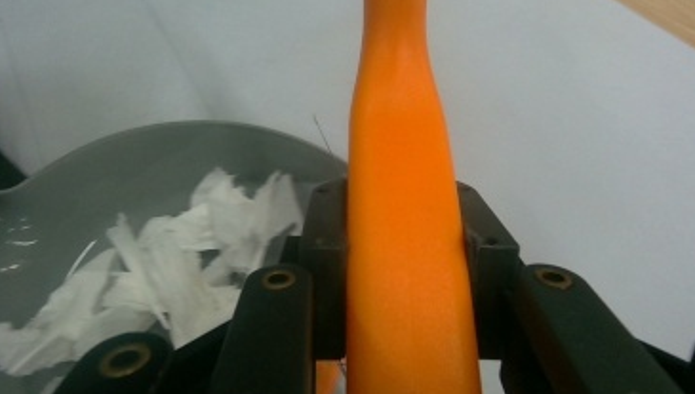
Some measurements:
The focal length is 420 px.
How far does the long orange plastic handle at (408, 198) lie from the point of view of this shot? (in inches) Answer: About 3.4 inches
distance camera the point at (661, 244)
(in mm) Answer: About 203 millimetres
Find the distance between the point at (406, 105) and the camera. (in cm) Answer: About 9.9 centimetres
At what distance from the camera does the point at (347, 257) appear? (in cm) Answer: About 8.1 centimetres
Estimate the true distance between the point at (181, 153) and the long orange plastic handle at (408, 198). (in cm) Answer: About 14.2 centimetres
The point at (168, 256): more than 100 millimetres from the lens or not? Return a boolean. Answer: True
